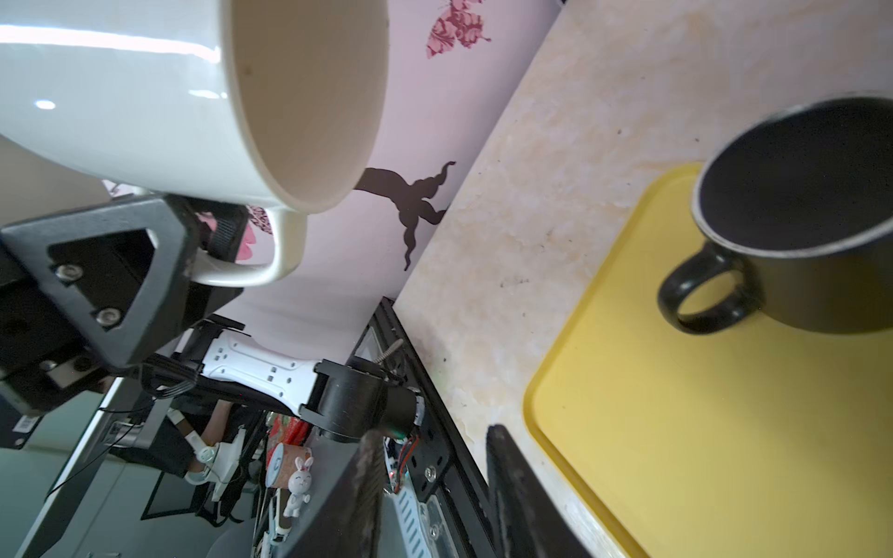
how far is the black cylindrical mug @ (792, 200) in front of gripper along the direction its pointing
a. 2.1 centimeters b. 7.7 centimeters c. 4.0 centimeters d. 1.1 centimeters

b

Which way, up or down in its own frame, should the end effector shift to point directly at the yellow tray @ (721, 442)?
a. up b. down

b

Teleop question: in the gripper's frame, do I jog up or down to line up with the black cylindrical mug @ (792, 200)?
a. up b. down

a

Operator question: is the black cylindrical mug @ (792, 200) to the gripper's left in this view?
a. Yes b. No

b

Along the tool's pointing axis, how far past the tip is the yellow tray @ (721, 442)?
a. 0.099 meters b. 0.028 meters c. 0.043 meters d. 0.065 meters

d

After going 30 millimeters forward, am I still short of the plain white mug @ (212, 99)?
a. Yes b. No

b

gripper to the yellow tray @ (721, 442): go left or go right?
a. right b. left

a

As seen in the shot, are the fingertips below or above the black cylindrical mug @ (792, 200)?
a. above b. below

b

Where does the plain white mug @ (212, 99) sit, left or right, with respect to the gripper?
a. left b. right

a

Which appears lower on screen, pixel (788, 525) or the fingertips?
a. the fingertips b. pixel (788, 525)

b

